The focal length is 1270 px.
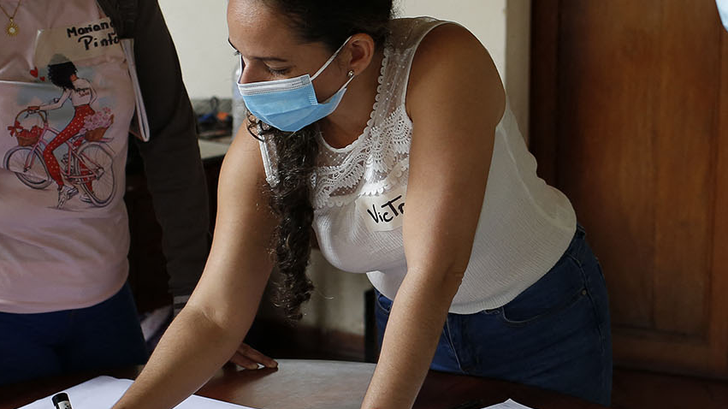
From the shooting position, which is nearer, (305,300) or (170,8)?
(305,300)

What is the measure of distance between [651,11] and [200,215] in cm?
220

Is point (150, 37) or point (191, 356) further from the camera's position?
point (150, 37)

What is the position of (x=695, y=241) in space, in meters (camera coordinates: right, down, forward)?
(1.06, 0.12, 4.00)

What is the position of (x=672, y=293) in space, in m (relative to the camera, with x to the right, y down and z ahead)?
(1.00, 0.29, 4.07)

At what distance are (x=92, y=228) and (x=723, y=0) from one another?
1202 millimetres

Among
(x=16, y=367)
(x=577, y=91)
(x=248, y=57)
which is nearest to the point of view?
(x=248, y=57)

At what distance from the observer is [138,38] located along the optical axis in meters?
2.06

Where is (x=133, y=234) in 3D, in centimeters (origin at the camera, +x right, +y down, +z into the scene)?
(-68, 9, 380)

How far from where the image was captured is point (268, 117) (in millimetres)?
1643

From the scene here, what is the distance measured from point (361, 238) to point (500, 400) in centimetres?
29

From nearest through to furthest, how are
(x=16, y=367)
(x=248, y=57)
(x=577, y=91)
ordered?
(x=248, y=57) → (x=16, y=367) → (x=577, y=91)

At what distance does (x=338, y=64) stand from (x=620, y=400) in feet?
8.31

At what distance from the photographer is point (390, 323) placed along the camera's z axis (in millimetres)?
1594

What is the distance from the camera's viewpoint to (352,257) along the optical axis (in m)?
1.77

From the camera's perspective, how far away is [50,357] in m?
1.97

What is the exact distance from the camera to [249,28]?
5.13 ft

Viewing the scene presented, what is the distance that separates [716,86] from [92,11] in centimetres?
240

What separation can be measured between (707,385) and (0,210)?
2.75m

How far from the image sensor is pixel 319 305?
4.47m

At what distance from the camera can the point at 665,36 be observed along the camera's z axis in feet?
12.8

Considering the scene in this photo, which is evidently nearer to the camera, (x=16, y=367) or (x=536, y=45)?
(x=16, y=367)

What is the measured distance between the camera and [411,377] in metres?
1.55
